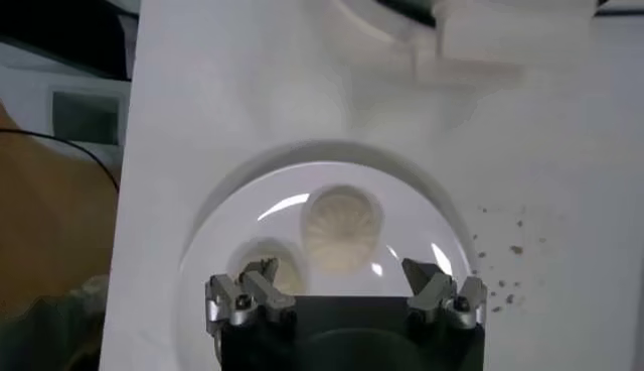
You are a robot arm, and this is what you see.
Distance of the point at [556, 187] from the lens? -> 36.8 cm.
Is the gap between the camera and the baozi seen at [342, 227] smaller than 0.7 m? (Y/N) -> Y.
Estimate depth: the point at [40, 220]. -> 106.5 cm.
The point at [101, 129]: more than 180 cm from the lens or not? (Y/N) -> N.
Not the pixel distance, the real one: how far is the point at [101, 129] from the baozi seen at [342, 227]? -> 80.7 cm.
